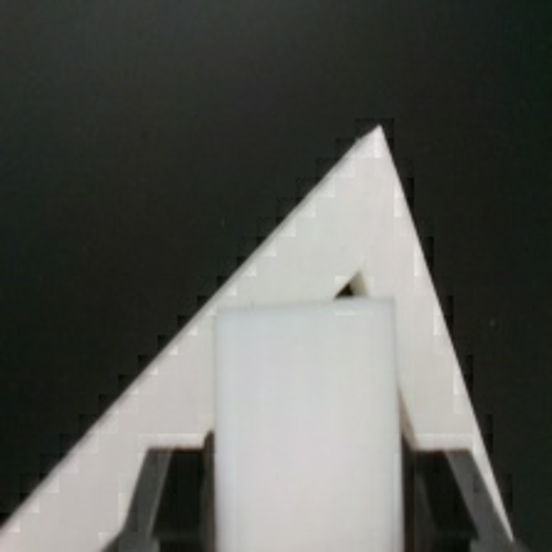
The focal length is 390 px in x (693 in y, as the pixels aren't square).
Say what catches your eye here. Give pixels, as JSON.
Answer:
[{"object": "white leg", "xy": [304, 407]}]

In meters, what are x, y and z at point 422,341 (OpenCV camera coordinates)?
(0.050, 0.014, 0.137)

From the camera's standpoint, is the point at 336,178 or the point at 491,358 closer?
the point at 336,178

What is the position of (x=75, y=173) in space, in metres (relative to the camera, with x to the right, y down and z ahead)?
(-0.081, -0.022, 0.154)

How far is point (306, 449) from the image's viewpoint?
79 mm

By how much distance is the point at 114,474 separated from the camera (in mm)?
129

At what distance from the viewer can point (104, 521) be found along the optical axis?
129 mm

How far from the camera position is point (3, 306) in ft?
0.50

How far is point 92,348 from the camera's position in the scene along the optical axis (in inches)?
6.18

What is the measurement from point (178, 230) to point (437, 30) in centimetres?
11.7

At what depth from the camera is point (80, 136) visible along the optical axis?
15.3 centimetres

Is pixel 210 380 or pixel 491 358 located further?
pixel 491 358

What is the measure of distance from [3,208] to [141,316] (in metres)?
0.06

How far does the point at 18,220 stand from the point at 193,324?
0.08 m

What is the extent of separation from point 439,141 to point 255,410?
12.1cm

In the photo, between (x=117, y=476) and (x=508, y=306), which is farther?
(x=508, y=306)

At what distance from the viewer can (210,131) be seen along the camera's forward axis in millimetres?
157

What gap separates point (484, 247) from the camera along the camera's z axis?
168 mm
